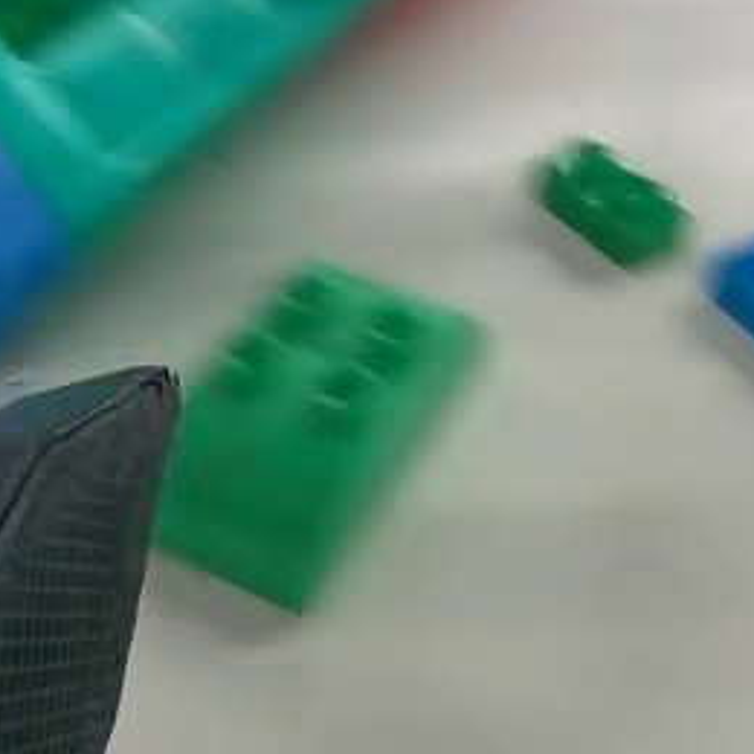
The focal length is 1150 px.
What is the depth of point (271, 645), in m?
0.16
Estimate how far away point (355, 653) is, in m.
0.16
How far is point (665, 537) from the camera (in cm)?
17.4
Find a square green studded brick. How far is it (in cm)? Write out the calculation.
Location: (323, 395)
Edges: (210, 362), (391, 483)
Span in the image = sqrt((391 - 210)**2 + (483 - 362)**2) = 218 px
Actual span ~ 3.2 cm
Distance = focal length * actual span / span in the image = 1150 * 3.2 / 218 = 16.9 cm
